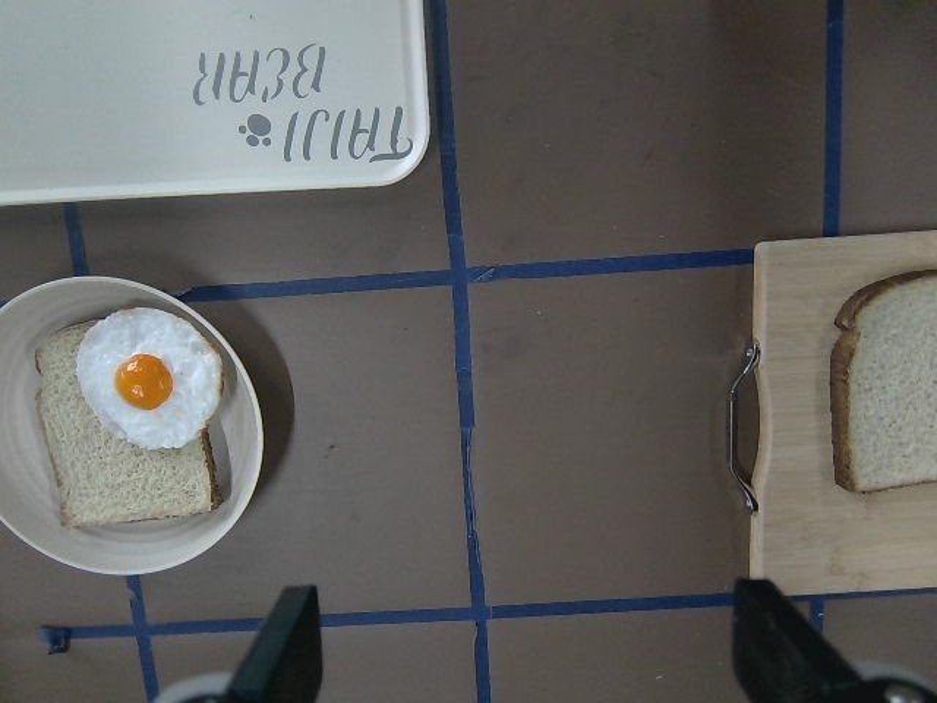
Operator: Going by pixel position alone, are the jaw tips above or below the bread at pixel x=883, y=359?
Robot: Below.
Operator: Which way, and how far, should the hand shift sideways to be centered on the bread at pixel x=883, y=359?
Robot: Right: 242 millimetres.
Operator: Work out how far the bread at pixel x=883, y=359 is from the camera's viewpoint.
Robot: ~419 millimetres.
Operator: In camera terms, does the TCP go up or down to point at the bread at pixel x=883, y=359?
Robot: Up.
